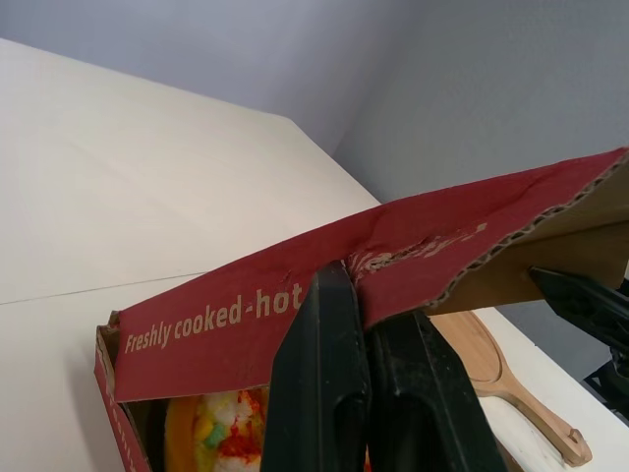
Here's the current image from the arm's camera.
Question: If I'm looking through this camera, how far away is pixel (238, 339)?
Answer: Pixel (238, 339) sits about 0.119 m away.

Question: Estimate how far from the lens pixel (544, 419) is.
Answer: Estimated at 0.397 m.

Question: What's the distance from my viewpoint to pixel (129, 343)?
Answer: About 0.178 m.

